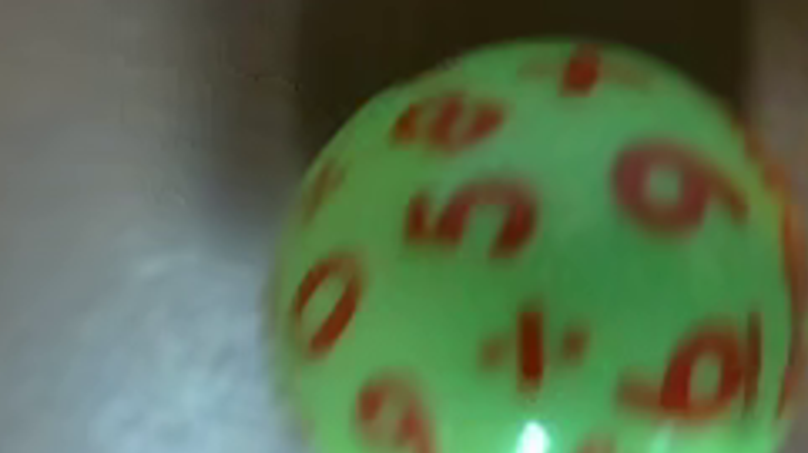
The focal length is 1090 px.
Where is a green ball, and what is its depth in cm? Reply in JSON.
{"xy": [544, 270], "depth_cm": 10.5}
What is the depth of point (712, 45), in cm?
16.0
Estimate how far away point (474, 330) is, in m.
0.106
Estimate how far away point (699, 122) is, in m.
0.114
